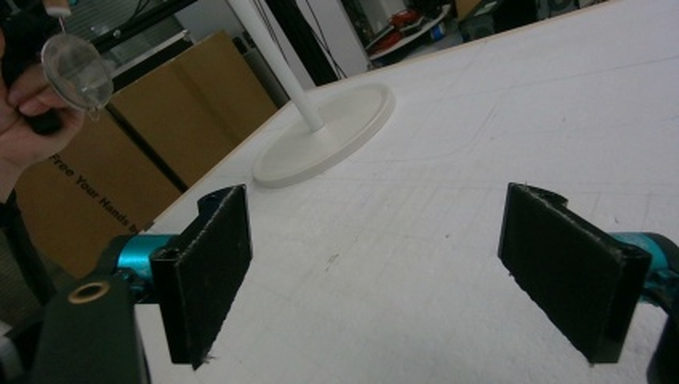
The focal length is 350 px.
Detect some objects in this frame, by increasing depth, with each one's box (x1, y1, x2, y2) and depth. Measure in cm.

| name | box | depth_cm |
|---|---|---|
| white round stand | [253, 85, 394, 187] | 42.4 |
| brown cardboard box | [16, 114, 181, 277] | 163.2 |
| brown cardboard box | [110, 32, 275, 186] | 191.4 |

